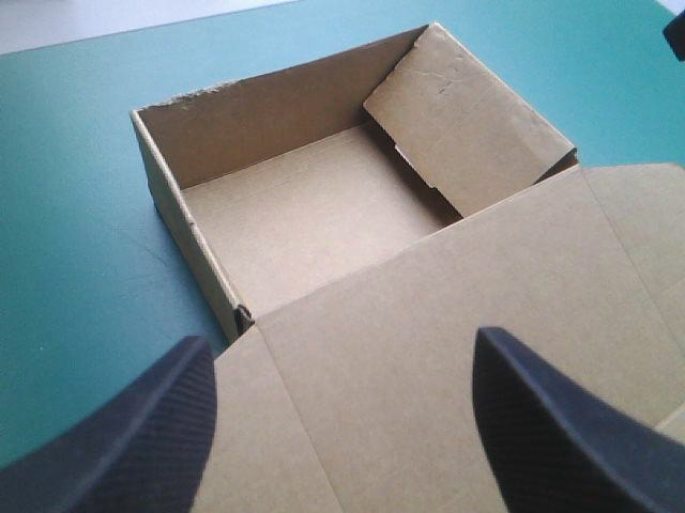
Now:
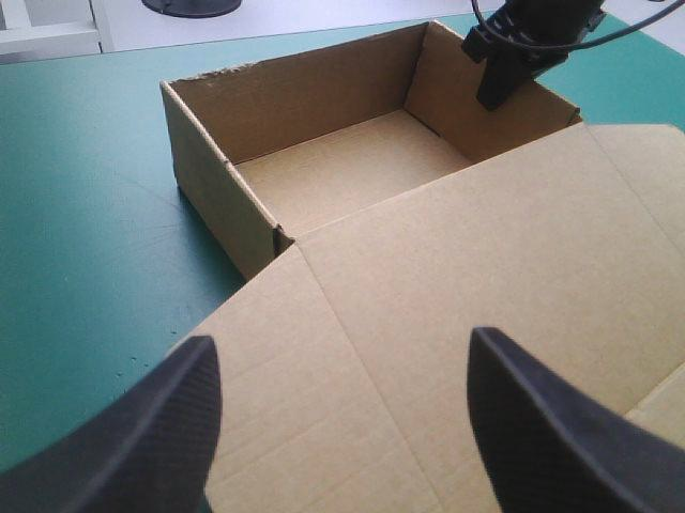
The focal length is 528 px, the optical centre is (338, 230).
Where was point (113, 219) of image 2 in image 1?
[86, 270]
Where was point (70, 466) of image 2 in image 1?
on the gripper
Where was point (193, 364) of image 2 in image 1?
on the gripper
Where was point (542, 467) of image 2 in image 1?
on the gripper
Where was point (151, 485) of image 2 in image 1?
on the gripper
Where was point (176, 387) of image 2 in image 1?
on the gripper
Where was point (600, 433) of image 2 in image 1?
on the gripper
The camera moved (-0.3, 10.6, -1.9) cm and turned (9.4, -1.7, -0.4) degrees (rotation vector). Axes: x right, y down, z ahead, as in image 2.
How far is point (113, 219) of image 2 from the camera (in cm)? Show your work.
Same point in image 1: (86, 270)
Lens distortion: small
Corrected for the turn = (86, 270) rotated by (-9.4, 1.7, 0.4) degrees = (98, 356)
Parallax in y = 356 - 219 = 137 px
Pixels from centre = 356 - 230 = 126 px
Depth = (focal length * move down - pixels from centre * move ahead) / parallax = (528 * 10.6 - 126 * (-1.9)) / 137 = (5596.8 - (-239.4)) / 137 = 5836.2 / 137 = 42.6 cm
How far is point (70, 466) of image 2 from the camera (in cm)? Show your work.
Same point in image 1: it moves with the camera, so can't triangulate
Depth by eye ≈ 7.0 cm
